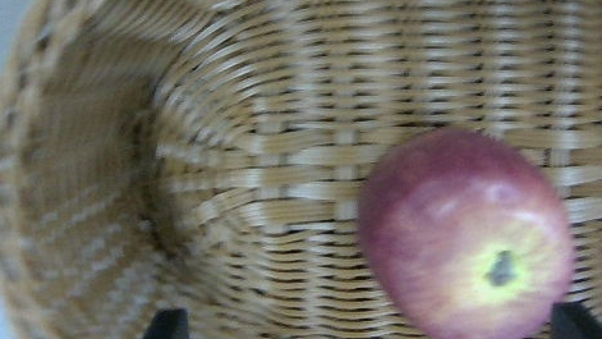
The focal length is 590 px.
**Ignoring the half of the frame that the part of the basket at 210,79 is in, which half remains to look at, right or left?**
right

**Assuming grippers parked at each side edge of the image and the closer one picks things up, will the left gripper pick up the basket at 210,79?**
yes

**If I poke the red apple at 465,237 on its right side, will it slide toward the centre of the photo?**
yes

